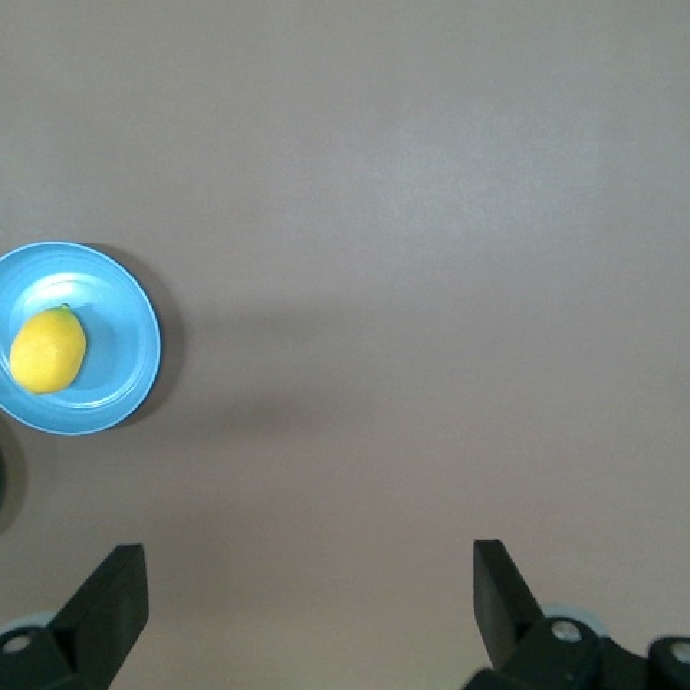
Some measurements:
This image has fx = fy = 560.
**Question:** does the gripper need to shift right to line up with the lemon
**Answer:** No

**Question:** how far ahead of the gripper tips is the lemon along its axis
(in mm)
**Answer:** 354 mm

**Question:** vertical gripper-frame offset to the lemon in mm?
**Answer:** 21 mm up

